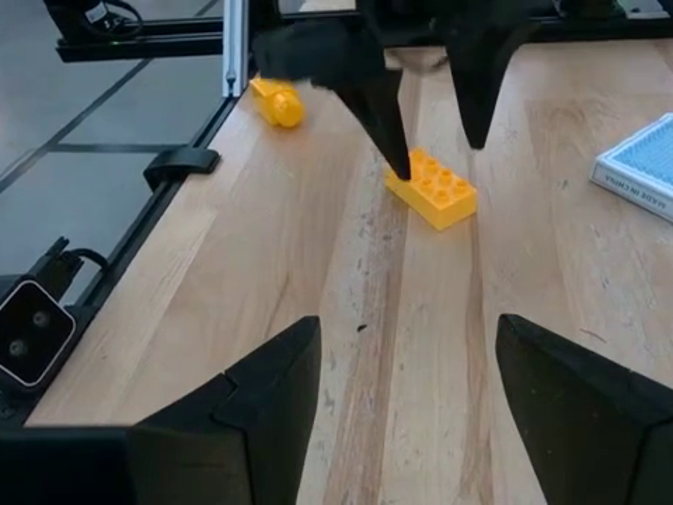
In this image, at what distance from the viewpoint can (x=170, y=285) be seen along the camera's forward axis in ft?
0.966

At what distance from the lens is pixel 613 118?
36.1cm

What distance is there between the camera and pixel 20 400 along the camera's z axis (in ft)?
0.808

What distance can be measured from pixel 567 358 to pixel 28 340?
0.844 feet

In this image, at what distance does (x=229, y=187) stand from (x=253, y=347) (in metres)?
0.155

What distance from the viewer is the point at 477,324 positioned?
0.242 metres

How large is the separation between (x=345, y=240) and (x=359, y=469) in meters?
0.146

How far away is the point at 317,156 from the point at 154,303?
0.565ft

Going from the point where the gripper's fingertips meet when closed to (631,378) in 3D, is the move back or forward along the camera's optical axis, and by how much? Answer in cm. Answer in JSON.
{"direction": "back", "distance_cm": 4.0}

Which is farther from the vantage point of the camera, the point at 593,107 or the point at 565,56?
the point at 565,56

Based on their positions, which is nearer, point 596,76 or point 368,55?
point 368,55

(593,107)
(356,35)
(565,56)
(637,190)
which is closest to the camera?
(356,35)

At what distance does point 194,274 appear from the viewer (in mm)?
299

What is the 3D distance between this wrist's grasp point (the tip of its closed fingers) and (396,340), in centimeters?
13.8

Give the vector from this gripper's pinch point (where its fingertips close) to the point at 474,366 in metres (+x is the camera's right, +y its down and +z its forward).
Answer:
(0.052, 0.039, 0.117)

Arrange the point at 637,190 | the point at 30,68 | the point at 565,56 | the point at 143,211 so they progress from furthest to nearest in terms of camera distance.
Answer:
the point at 30,68 → the point at 565,56 → the point at 143,211 → the point at 637,190

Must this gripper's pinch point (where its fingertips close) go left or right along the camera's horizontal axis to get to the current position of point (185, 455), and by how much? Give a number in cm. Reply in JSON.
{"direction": "left", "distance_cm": 3.2}

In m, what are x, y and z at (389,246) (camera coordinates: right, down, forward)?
(0.034, -0.004, 0.292)

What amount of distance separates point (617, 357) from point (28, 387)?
0.298m

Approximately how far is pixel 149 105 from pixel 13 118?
0.685m

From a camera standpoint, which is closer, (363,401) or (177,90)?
(363,401)

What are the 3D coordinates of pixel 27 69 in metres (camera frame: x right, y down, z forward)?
(-1.804, -1.071, 2.760)

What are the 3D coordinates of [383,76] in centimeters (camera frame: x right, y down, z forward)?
(2.4, -8.9, 22.8)

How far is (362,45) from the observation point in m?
0.218

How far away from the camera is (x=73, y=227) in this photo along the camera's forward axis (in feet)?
5.329

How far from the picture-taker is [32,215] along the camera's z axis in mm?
1712

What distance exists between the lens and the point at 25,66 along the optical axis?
9.185 ft
